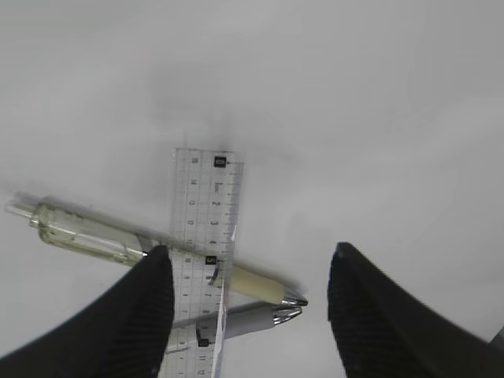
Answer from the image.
Measured sideways from the fingers, the position of the ruler is 1.8 cm left.
Judging by the wrist camera, the tool tip reaches alignment with the grey pen @ column 191, row 334 by moving down.
Projected onto the approach axis, the distance from the fingertips to the grey pen @ column 191, row 334 comes to 4.8 cm.
